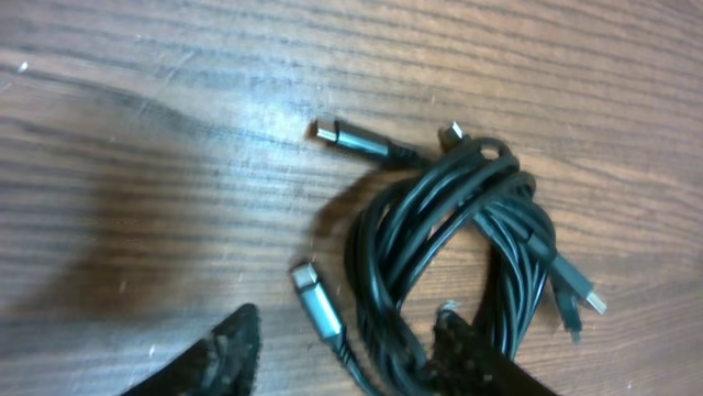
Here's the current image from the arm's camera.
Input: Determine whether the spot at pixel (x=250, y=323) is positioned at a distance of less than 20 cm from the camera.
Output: yes
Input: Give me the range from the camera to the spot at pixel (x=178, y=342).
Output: 11.4 cm
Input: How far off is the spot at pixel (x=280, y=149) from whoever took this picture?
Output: 12.5 cm
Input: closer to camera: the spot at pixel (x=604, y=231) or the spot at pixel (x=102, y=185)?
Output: the spot at pixel (x=102, y=185)
